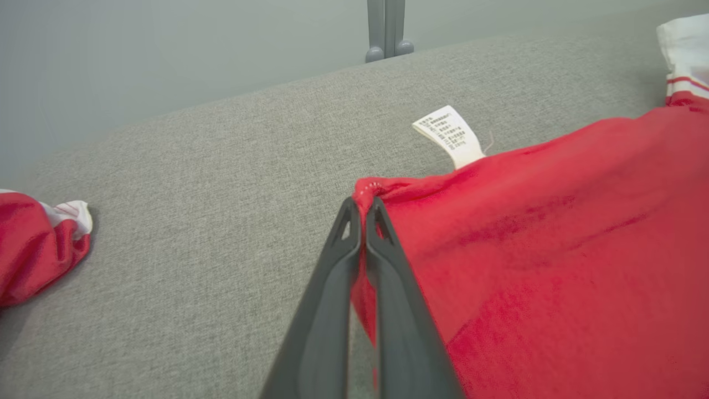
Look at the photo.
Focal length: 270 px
**Question:** What's the distance to the grey post @ (x=386, y=28) from the camera position, in cm?
**Answer:** Approx. 53.9cm

**Question:** Let me know the depth of the point at (x=400, y=290). Give it in cm.
**Answer:** Approx. 6.7cm

**Question:** I'd like to know the distance between the grey post @ (x=386, y=28) and the point at (x=227, y=347). Give it in cm.
**Answer:** Approx. 59.0cm

**Question:** Now find how far the point at (x=527, y=136) is from the point at (x=400, y=290). Give it in cm.
**Answer:** Approx. 17.2cm

**Question:** Kindly provide the distance between the point at (x=204, y=99) and the point at (x=212, y=137). Give it in cm.
**Answer:** Approx. 39.7cm

**Question:** camera to the point at (x=204, y=99) distance pls
Give it in cm.
**Answer:** Approx. 54.4cm

